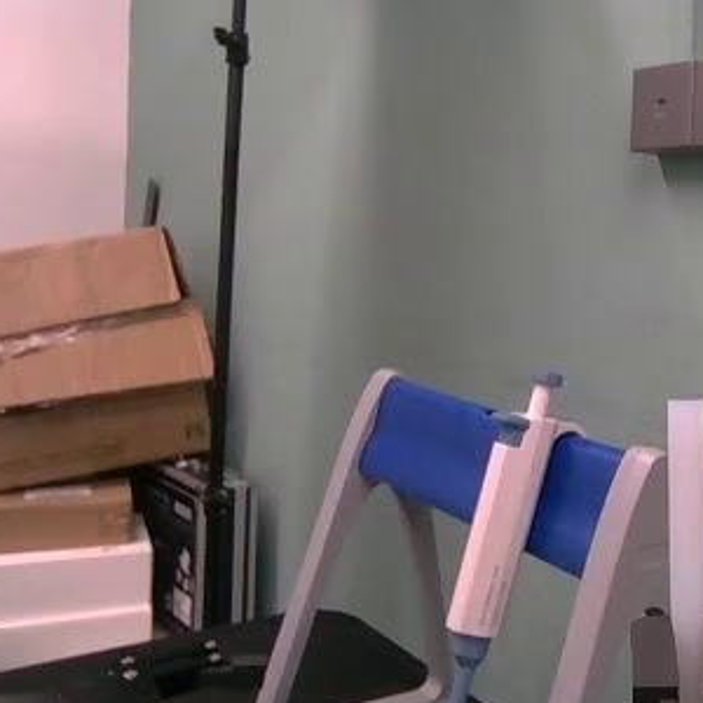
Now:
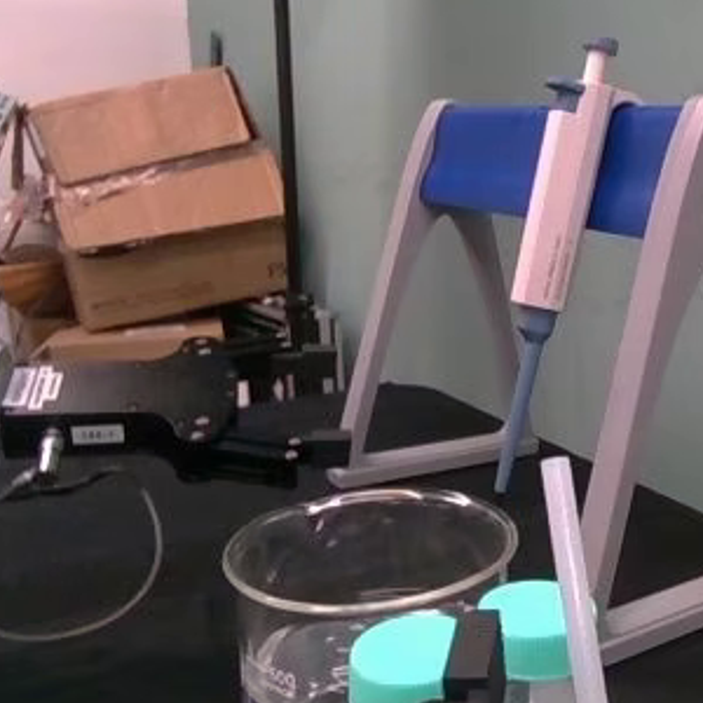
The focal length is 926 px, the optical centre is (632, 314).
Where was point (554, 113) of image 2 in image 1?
[499, 446]
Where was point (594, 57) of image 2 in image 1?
[539, 390]
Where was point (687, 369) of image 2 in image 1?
hidden
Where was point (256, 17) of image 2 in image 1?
[198, 174]
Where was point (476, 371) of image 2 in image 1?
[396, 560]
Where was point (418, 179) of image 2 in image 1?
[357, 451]
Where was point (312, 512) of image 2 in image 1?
out of view
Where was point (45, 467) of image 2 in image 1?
out of view
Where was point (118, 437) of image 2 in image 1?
out of view
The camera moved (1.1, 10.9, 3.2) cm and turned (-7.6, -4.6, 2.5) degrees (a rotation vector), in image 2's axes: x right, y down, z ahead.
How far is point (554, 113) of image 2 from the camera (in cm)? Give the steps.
In image 1: (499, 446)
Lens distortion: small
Corrected for the turn = (499, 446) rotated by (7.6, 4.6, -2.5) degrees = (578, 326)
Shift in y = 326 − 113 = 213 px
Pixels from centre = 326 − 314 = 12 px
Depth = (focal length × move down − pixels from centre × move ahead) / shift = (926 × 10.9 − 12 × 3.2) / 213 = (10093.4 − 38.4) / 213 = 10055 / 213 = 47.2 cm
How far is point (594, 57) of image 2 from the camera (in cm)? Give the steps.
In image 1: (539, 390)
Lens distortion: small
Corrected for the turn = (539, 390) rotated by (7.6, 4.6, -2.5) degrees = (615, 269)
Shift in y = 269 − 57 = 212 px
Pixels from centre = 269 − 314 = -45 px
Depth = (focal length × move down − pixels from centre × move ahead) / shift = (926 × 10.9 − (-45) × 3.2) / 212 = (10093.4 − (-144)) / 212 = 10237.4 / 212 = 48.3 cm
